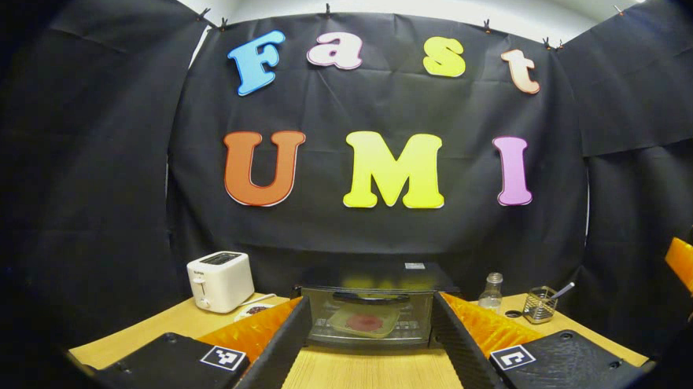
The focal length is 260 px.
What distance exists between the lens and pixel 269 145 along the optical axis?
2.768 feet

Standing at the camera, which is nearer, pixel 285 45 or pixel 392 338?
pixel 392 338

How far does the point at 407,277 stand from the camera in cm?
49.1

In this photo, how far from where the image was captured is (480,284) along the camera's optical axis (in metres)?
0.750

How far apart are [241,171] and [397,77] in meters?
0.692

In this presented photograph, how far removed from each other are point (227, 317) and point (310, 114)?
30.72 inches

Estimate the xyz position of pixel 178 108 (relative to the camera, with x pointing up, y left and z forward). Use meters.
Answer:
(0.380, 0.692, 0.791)

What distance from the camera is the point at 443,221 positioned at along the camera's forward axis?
77.4cm

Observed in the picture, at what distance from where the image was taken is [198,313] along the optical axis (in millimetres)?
524

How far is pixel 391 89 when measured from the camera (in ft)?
2.742

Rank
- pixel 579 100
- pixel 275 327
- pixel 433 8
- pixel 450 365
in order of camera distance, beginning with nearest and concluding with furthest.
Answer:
pixel 275 327, pixel 450 365, pixel 579 100, pixel 433 8

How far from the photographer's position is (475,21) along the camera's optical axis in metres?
0.899

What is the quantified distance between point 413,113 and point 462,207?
1.353 ft

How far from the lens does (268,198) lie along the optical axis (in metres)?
0.826

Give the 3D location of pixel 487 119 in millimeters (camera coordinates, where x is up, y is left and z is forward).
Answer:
(317, -510, 778)

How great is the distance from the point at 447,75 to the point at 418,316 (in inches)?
36.95

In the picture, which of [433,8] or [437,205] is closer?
[437,205]

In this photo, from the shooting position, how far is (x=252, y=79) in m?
0.861

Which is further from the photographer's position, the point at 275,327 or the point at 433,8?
the point at 433,8

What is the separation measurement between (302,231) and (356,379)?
548 millimetres

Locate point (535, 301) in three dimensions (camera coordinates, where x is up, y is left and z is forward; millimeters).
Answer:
(-324, -478, 458)

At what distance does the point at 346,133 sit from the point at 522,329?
2.716 ft

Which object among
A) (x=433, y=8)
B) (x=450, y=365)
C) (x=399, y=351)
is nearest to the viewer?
(x=450, y=365)
